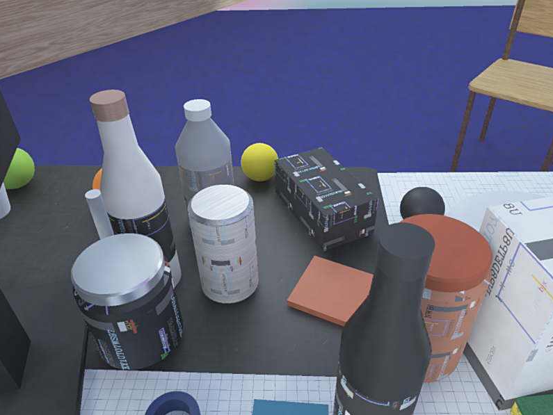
Tell me whether the spot at pixel <438, 343> is closer to the camera than the tile @ <330, 290>.
yes
Tell me whether the ball @ <421, 202> is closer to the camera than the spot at pixel <410, 139>.
yes
Tell me whether the bottle @ <202, 152> is closer to the camera than the jar @ <128, 300>.
no
Tell me whether the spot at pixel <124, 172> is closer to the camera than the spot at pixel <65, 310>.
yes
Tell me whether the spot at pixel <446, 370> is closer to the camera than the spot at pixel <206, 160>.
yes
Looking at this photo, what's the depth of the spot at pixel <148, 188>? Tell me briefly.
About 44.7 cm.
how far is it the bottle @ <202, 152> to the tile @ <330, 290>
Answer in a sentence.
It's about 21.6 cm.
